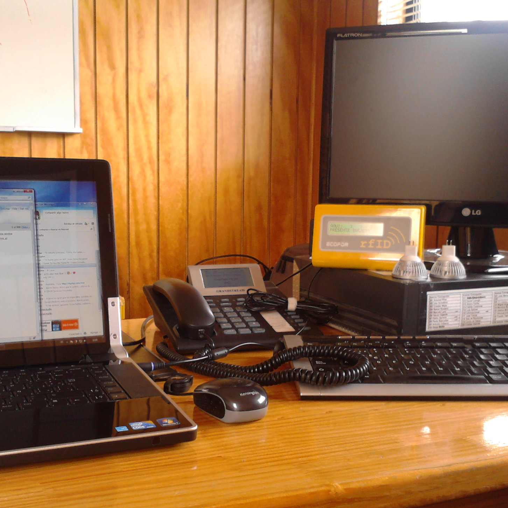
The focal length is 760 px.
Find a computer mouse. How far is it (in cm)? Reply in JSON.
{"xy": [232, 399], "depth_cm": 76.4}
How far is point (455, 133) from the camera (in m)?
1.103
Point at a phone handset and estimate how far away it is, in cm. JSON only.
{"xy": [180, 308], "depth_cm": 99.5}
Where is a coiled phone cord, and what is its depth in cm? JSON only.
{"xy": [276, 362], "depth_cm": 89.0}
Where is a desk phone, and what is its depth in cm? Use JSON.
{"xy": [220, 309], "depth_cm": 108.2}
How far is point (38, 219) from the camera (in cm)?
86.0
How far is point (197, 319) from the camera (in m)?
0.983
